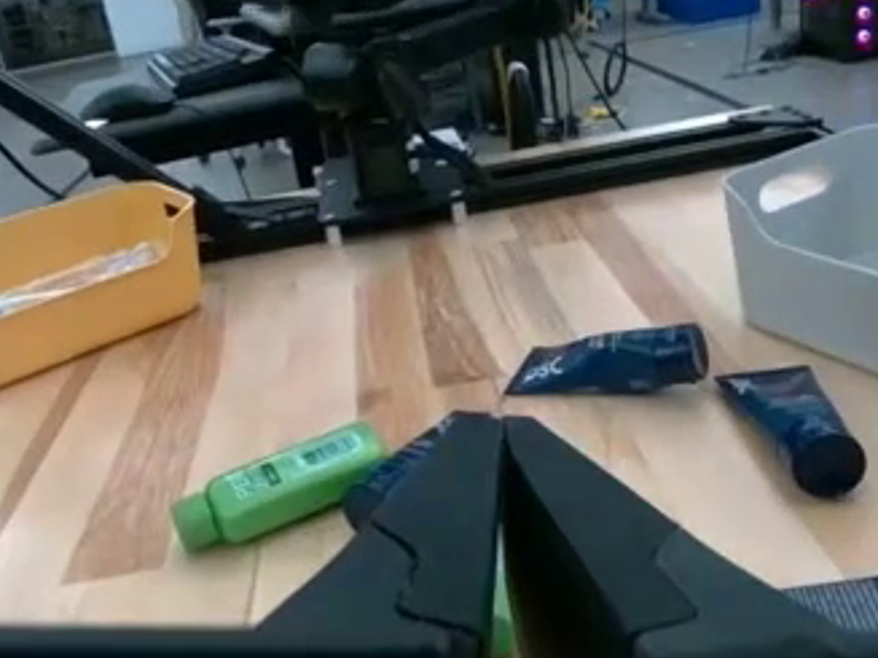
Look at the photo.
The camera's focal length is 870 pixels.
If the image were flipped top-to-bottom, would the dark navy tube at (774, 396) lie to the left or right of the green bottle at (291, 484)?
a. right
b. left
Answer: a.
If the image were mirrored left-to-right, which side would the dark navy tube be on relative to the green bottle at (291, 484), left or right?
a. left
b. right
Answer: a.
